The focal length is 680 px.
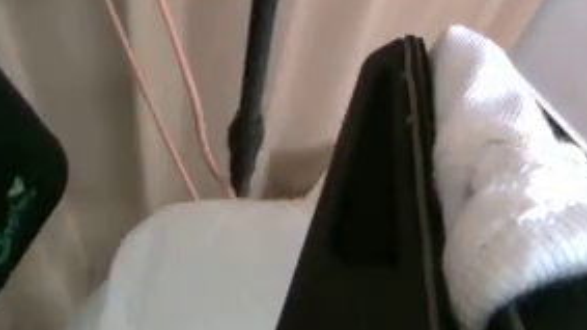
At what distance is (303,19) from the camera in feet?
3.47

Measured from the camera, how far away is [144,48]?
78.8 centimetres

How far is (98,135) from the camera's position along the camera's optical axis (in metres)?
0.93

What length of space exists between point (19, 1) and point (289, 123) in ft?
2.17

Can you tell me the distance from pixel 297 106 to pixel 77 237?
0.43 meters

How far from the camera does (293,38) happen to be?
3.304 ft

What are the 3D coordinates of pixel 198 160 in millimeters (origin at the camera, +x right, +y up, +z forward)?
(-162, 11, 1212)

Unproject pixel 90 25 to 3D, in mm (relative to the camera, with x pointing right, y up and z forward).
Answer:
(-213, 149, 741)

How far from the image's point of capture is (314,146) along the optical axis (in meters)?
1.38

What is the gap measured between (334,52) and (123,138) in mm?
375

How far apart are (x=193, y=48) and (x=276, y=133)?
0.38 m

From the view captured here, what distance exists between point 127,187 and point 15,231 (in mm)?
301

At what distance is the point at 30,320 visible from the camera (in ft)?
4.12

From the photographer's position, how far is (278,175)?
1.48 metres

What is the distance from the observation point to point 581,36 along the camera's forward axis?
1.46 m

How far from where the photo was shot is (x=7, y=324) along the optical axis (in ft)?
4.13

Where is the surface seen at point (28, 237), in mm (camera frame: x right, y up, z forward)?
(-286, -76, 796)
